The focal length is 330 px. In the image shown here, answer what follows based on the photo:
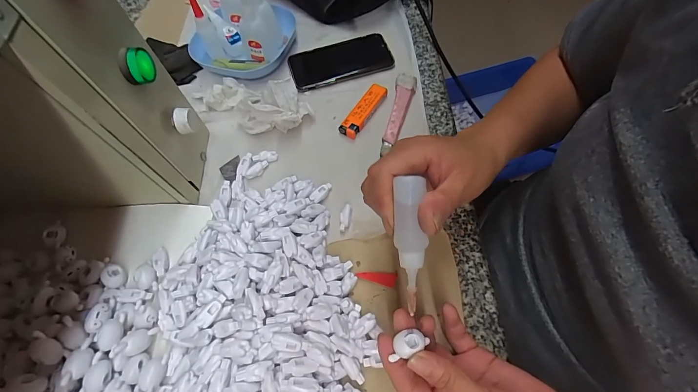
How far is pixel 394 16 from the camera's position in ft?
1.62

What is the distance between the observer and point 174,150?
34.2 centimetres

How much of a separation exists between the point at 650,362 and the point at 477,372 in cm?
10.9

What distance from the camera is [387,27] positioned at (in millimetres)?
481

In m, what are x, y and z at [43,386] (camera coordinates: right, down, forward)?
(-0.234, 0.146, 0.254)

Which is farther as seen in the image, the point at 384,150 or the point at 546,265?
the point at 384,150

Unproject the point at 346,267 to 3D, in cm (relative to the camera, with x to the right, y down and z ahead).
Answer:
(-0.3, 7.0, 32.5)

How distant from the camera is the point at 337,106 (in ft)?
1.41

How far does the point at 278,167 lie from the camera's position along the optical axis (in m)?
0.39

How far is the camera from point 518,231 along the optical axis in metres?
0.35

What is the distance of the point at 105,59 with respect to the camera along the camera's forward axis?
252 millimetres

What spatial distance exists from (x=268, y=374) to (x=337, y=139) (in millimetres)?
259

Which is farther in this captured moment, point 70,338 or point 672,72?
point 70,338

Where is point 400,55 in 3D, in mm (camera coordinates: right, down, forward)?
(69, -191, 450)

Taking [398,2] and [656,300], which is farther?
[398,2]

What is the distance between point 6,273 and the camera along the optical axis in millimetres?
319

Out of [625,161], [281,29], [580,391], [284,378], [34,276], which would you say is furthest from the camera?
[281,29]

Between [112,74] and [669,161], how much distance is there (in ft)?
1.27

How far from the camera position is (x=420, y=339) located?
243 mm

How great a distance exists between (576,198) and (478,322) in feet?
0.45

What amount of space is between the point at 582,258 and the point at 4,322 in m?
0.49

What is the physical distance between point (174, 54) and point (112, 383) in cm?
42.3

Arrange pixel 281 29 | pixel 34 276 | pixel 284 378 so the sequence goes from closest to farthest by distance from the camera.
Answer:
pixel 284 378 < pixel 34 276 < pixel 281 29
